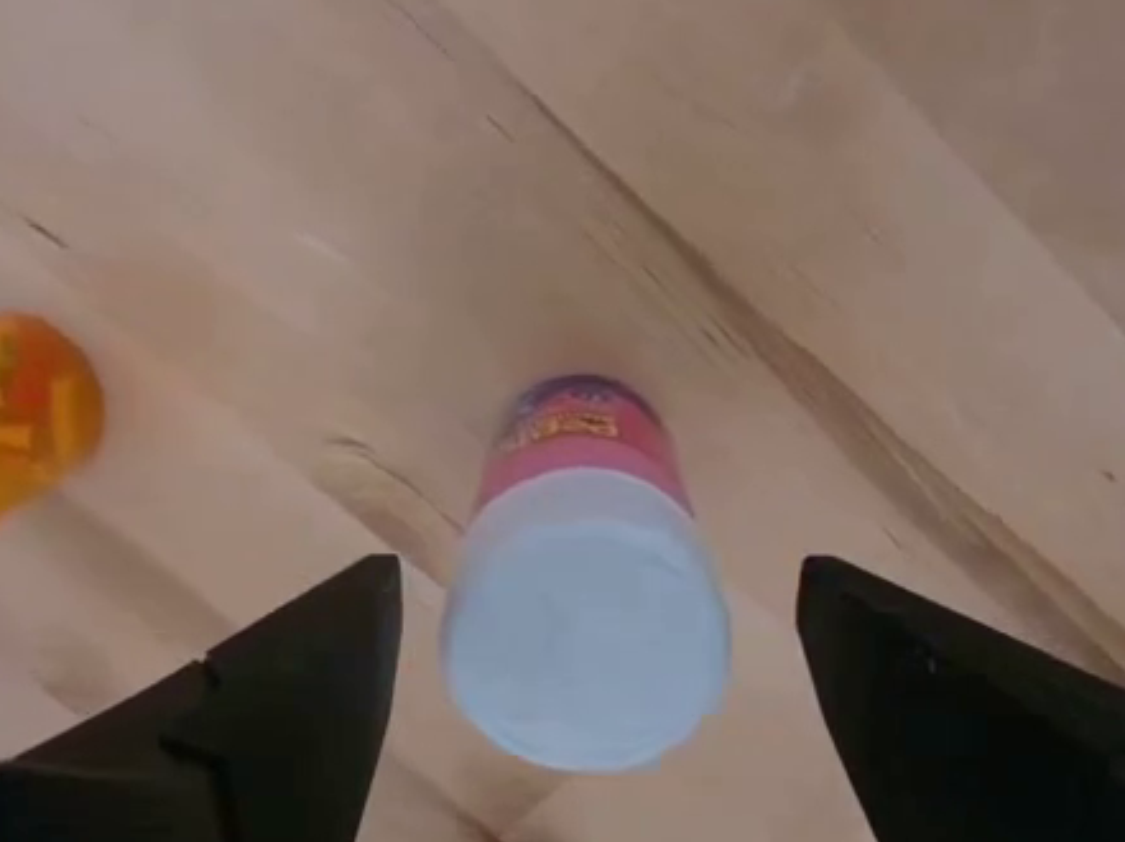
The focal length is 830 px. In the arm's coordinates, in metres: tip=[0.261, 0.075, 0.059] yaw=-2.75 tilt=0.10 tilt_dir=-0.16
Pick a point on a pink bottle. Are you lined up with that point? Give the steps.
Pink bottle: at (580, 593)
Going straight down, the gripper lands at: (611, 583)
Error right in the picture ~ -0.004 m
Error up in the picture ~ 0.002 m
Picture right, in the arm's axes = (cos(yaw), sin(yaw)) = (cos(-2.75), sin(-2.75)) = (-0.924, -0.382)
Picture up, in the arm's axes = (-sin(yaw), cos(yaw)) = (0.382, -0.924)
Move = error right * picture right + error up * picture up = -0.004 * (-0.924, -0.382) + 0.002 * (0.382, -0.924) = (0.004, 0.000) m
Target = tip + move = (0.261, 0.075) + (0.004, 0.000) = (0.265, 0.075) m
Distance to move = sqrt(0.004**2 + 0.000**2) = 0.004 m
Lined up (within 0.02 m)? 0.004 < 0.02, so yes
